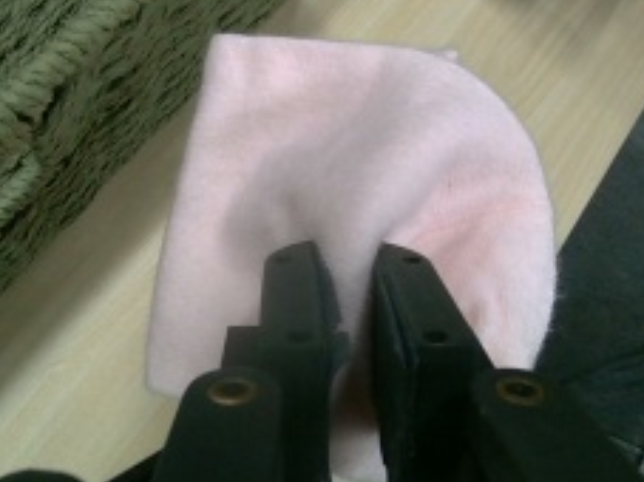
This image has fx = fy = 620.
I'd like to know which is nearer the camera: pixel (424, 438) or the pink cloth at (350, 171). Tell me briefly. Closer: pixel (424, 438)
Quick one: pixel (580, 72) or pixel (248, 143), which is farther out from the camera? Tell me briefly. Looks like pixel (580, 72).
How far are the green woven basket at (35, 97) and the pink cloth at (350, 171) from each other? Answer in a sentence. I get 62 millimeters.
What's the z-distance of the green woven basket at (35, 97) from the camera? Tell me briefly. Close to 115 millimeters.
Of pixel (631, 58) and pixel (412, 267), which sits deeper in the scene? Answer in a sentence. Pixel (631, 58) sits farther back.
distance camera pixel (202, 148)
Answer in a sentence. It's roughly 133 millimeters from the lens.
